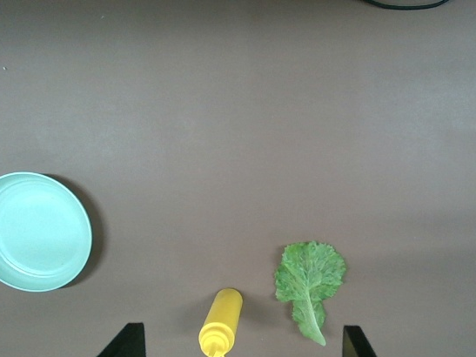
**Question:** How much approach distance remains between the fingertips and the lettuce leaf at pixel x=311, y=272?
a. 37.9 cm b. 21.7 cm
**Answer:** a

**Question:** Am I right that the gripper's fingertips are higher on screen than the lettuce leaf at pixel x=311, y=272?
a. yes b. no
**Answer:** b

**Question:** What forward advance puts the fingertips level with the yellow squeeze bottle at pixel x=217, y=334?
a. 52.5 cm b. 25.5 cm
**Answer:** b

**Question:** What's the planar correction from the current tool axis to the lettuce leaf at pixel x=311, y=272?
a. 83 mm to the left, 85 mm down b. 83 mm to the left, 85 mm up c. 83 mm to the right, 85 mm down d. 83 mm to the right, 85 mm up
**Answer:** c

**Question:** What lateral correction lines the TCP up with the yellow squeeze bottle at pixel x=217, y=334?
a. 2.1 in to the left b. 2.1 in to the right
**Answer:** a

